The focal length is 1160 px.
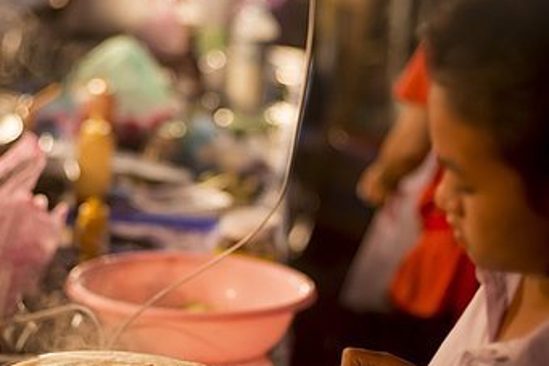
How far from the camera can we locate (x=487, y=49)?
1.49m

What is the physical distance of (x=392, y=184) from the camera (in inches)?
168

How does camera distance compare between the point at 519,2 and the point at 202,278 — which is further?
the point at 202,278

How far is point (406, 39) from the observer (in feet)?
30.1

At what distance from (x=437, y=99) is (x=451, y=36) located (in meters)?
0.09

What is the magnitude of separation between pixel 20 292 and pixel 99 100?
154cm

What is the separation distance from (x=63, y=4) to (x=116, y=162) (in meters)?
1.89

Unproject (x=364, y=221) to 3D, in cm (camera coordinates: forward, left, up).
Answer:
(754, -58, -25)

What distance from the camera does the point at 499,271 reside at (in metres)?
1.67

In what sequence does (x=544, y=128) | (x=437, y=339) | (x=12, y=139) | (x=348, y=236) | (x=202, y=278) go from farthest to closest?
(x=348, y=236) → (x=437, y=339) → (x=12, y=139) → (x=202, y=278) → (x=544, y=128)

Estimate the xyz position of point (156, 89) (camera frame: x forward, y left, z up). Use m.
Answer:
(4.47, 0.46, 0.36)

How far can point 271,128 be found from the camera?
4899mm

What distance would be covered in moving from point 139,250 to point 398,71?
20.1ft

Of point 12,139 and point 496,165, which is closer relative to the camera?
point 496,165

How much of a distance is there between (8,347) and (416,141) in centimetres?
219

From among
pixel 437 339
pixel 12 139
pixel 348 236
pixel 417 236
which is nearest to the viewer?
pixel 12 139

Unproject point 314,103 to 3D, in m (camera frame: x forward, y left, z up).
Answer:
(7.79, -0.27, 0.53)

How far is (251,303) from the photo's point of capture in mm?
2651

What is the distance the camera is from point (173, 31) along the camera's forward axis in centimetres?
604

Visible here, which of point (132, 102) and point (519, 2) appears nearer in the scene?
point (519, 2)

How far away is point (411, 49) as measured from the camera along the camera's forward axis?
9305 mm

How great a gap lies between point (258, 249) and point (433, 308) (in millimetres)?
1151

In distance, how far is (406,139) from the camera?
13.9ft
